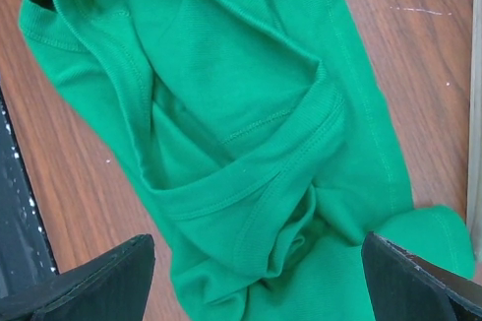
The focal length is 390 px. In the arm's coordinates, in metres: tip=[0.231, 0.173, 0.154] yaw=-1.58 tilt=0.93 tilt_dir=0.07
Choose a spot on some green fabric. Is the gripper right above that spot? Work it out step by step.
Green fabric: pixel (218, 69)
Where the gripper would land: (275, 231)
Offset right in the picture ≈ -0.038 m
Offset up in the picture ≈ 0.110 m
Picture right, in the arm's axes = (cos(yaw), sin(yaw)) = (cos(-1.58), sin(-1.58)) = (-0.009, -1.000)
Picture up, in the arm's axes = (-sin(yaw), cos(yaw)) = (1.000, -0.009)
Move = offset right × picture right + offset up × picture up = -0.038 × (-0.009, -1.000) + 0.110 × (1.000, -0.009) = (0.110, 0.037) m
New position = tip + move = (0.231, 0.173) + (0.110, 0.037) = (0.341, 0.210) m
Distance to move = √(0.110² + 0.037²) = 0.116 m
Lined up (within 0.02 m)? 0.116 ≥ 0.02, so no
